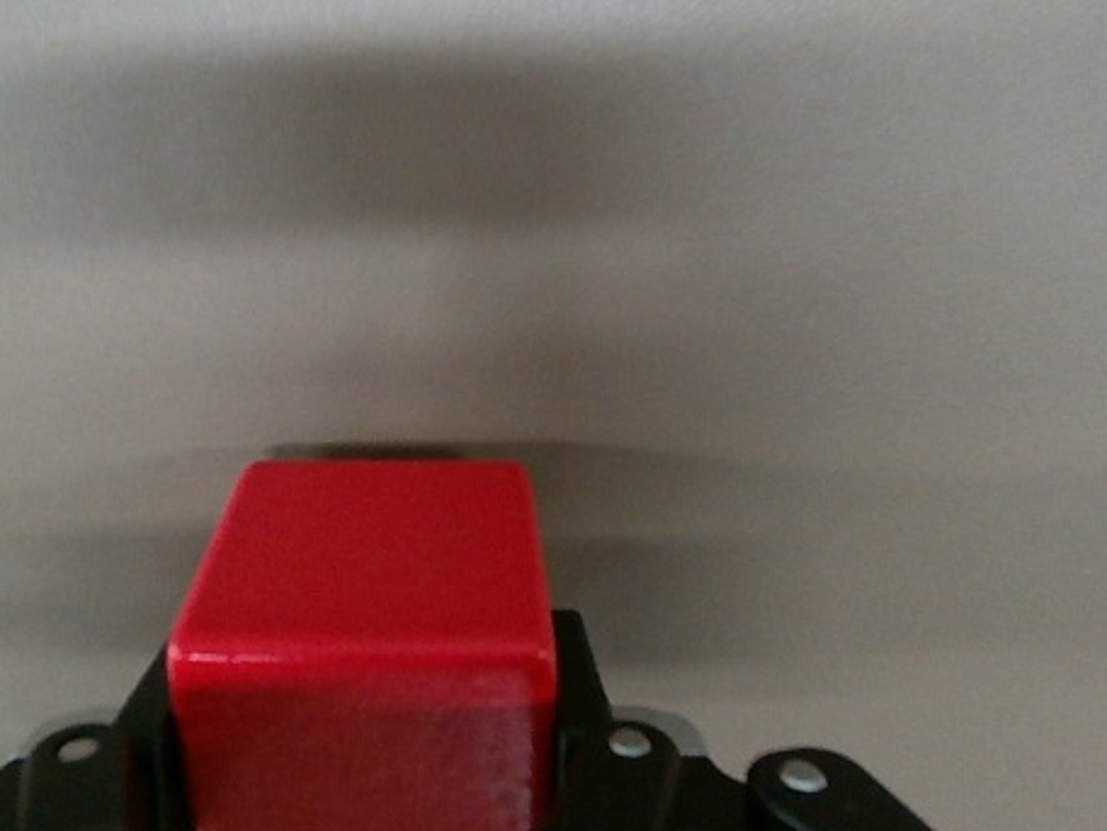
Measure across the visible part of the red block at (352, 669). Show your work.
Physical span ≈ 4.9 cm
Opposite edges: (168, 669), (554, 669)
Span in pixels = 554 - 168 = 386 px
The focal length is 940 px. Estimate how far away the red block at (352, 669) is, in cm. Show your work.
Depth = focal length * physical span / span in pixels = 940 * 4.9 / 386 = 11.9 cm
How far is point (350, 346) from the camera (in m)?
0.166
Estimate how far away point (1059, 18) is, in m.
0.146
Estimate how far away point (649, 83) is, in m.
0.150
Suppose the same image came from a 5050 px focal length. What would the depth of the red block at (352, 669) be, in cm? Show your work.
Depth = focal length * physical span / span in pixels = 5050 * 4.9 / 386 = 64.1 cm
